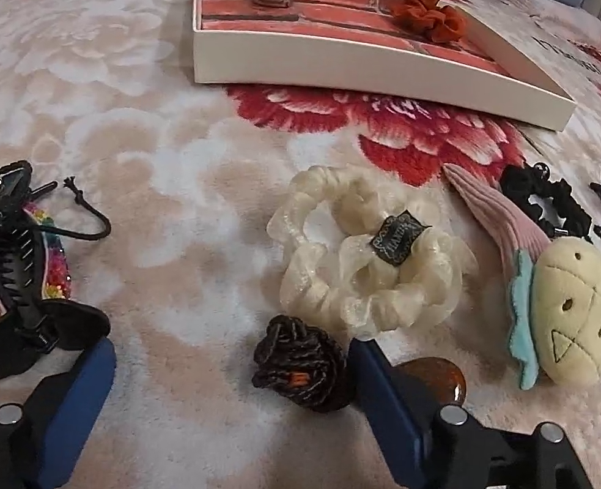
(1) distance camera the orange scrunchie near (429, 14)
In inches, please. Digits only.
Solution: 13.1
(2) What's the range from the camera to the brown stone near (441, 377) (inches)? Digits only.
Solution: 4.4
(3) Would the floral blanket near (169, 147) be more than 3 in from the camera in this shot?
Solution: Yes
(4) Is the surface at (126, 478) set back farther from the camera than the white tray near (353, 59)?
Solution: No
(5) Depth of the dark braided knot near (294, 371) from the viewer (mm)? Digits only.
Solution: 109
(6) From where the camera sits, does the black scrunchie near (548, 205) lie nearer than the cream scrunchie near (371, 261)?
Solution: No
